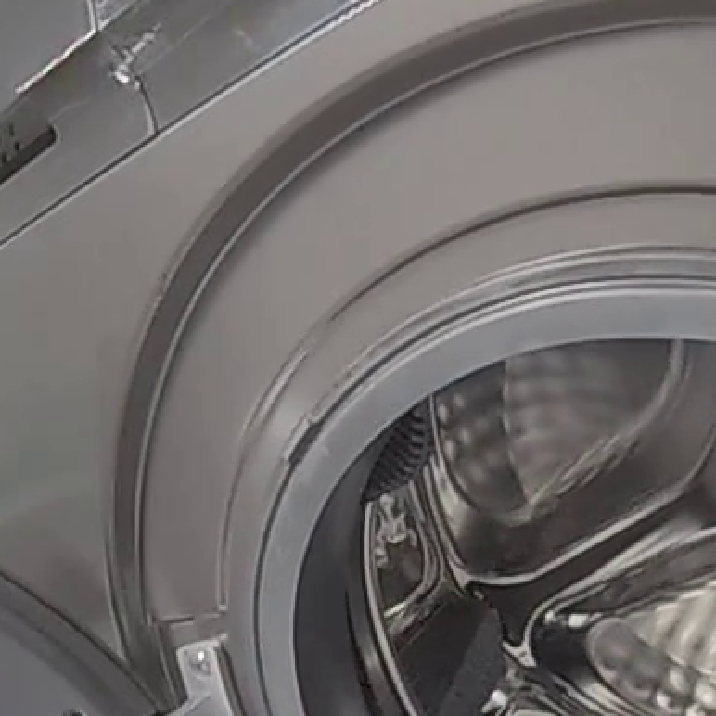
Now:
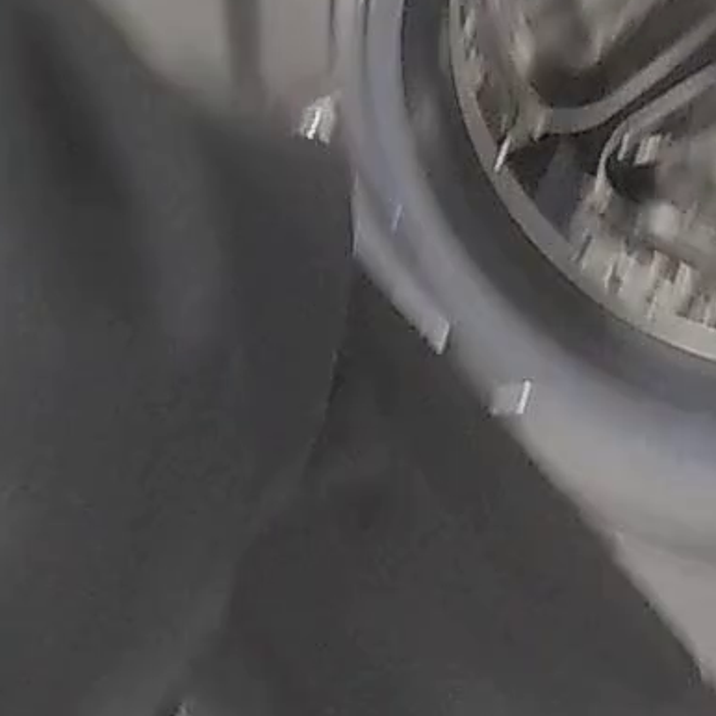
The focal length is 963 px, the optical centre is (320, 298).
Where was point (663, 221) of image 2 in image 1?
[590, 691]
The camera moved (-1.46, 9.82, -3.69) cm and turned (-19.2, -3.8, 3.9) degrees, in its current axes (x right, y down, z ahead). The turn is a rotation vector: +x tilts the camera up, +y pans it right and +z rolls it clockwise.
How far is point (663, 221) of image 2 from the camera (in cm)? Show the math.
Same point in image 1: (590, 691)
Lens distortion: too large to triangulate
Estimated depth ≈ 69.7 cm
